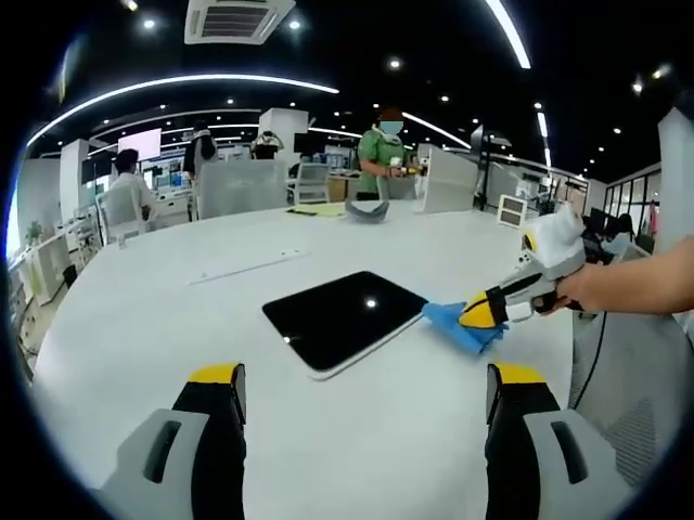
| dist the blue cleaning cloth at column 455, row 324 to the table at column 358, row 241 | 43.4 cm |
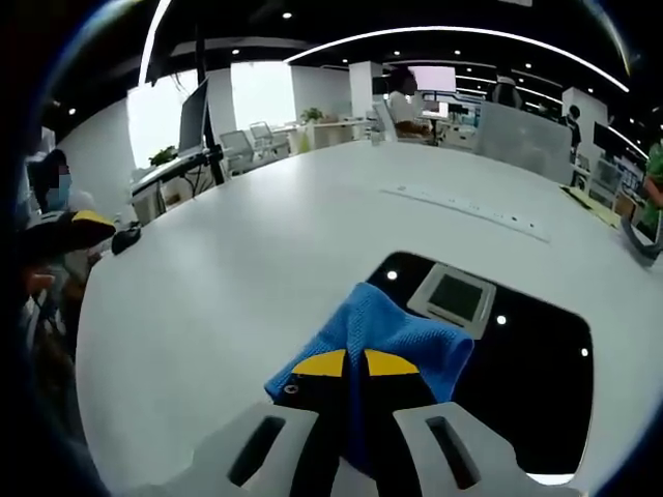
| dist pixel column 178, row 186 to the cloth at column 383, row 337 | 431.2 cm |
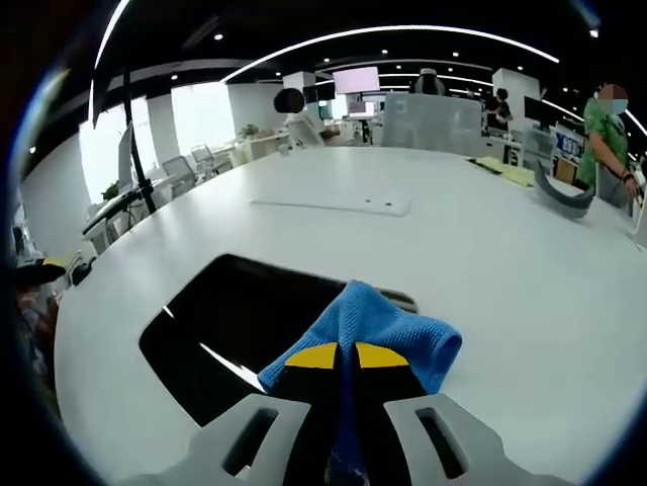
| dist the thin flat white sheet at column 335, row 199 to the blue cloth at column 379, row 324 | 26.2 cm |
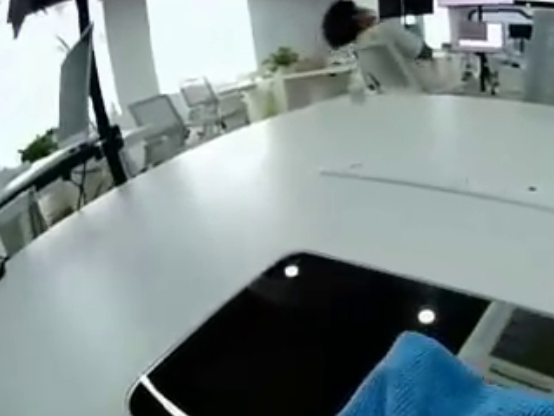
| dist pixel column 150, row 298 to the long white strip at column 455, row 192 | 27.3 cm |
